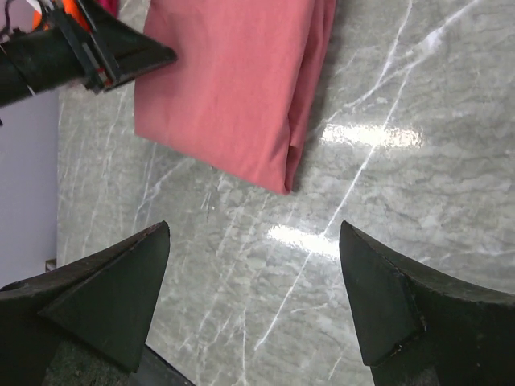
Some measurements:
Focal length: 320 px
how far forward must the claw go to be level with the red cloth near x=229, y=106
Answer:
19.9 cm.
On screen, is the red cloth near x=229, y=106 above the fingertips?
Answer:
Yes.
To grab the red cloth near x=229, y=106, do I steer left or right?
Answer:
Left.
